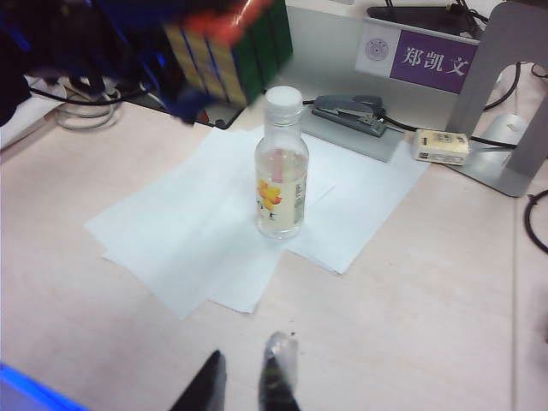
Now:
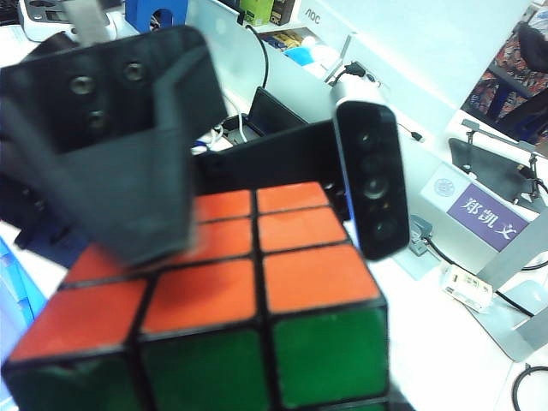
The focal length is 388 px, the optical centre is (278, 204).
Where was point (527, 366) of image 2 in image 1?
[530, 196]
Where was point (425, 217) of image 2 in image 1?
[370, 91]
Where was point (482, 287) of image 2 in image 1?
[455, 138]
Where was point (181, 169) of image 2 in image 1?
moved
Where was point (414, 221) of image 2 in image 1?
[361, 101]
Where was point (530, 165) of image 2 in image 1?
[458, 2]
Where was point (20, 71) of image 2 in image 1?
out of view
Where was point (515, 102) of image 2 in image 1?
out of view
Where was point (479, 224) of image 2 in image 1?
[427, 74]
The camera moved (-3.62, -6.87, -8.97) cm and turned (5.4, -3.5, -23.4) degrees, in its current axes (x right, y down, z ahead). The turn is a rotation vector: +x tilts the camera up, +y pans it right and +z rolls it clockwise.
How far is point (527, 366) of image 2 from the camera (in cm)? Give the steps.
Same point in image 1: (530, 196)
Lens distortion: small
Corrected for the turn = (530, 196) rotated by (-5.4, 3.5, 23.4) degrees = (542, 344)
Shift in y = 344 - 366 = -22 px
Pixels from centre = 344 - 204 = 140 px
Depth = (focal length × move down - pixels from centre × move ahead) / shift = (388 × (-6.87) - 140 × (-8.97)) / (-22) = (-2665.56 - (-1255.8)) / (-22) = -1409.76 / (-22) = 64.1 cm
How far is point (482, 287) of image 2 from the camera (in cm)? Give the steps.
Same point in image 1: (455, 138)
Lens distortion: small
Corrected for the turn = (455, 138) rotated by (-5.4, 3.5, 23.4) degrees = (488, 255)
Shift in y = 255 - 287 = -32 px
Pixels from centre = 255 - 204 = 51 px
Depth = (focal length × move down - pixels from centre × move ahead) / shift = (388 × (-6.87) - 51 × (-8.97)) / (-32) = (-2665.56 - (-457.47)) / (-32) = -2208.09 / (-32) = 69.0 cm
